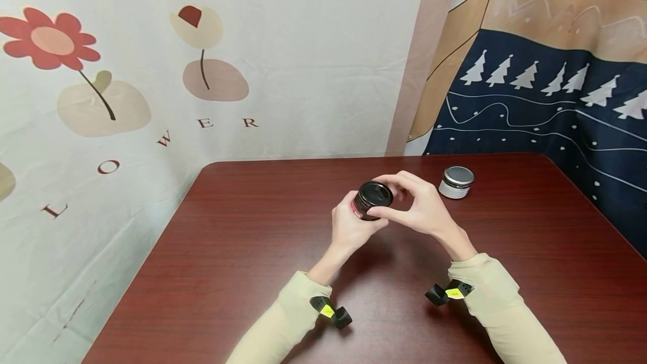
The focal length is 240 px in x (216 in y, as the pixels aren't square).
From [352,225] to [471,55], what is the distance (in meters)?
0.45

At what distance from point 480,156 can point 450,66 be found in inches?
11.93

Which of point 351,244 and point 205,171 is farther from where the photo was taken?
point 205,171

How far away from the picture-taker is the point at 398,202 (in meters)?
0.40

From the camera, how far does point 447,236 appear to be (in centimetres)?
34.6

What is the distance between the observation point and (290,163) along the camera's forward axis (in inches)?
29.06

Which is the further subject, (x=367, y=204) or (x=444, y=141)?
(x=444, y=141)

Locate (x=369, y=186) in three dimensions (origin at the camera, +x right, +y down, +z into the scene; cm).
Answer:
(6.0, 0.9, 38.3)

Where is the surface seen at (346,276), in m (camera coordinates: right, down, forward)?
(0.027, 0.206, 0.468)

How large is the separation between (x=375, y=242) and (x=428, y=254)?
108 millimetres

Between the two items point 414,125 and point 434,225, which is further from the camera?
point 414,125

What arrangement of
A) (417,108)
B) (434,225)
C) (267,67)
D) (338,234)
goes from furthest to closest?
(417,108)
(267,67)
(338,234)
(434,225)

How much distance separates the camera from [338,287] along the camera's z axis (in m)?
0.46

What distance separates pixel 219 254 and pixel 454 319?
1.555 ft

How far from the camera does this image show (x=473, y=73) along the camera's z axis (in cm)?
51.0

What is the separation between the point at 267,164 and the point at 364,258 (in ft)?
1.42

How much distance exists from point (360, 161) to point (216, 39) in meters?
0.48

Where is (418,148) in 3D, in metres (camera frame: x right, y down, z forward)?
(0.243, -0.103, 0.677)

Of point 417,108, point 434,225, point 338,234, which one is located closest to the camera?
point 434,225

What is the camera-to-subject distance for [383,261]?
480 mm

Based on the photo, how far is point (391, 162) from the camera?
2.381 ft

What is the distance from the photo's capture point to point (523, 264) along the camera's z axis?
18.31 inches

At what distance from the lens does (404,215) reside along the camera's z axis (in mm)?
347
